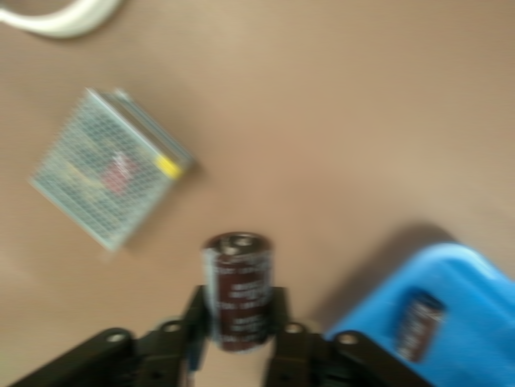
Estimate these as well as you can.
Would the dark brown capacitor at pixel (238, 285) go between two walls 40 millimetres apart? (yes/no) Yes
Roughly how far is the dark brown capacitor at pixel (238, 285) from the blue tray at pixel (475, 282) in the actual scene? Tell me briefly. Close to 276 millimetres.
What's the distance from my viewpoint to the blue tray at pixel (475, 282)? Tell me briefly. 295 millimetres.
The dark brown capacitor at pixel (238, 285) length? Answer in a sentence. My estimate is 53 millimetres.
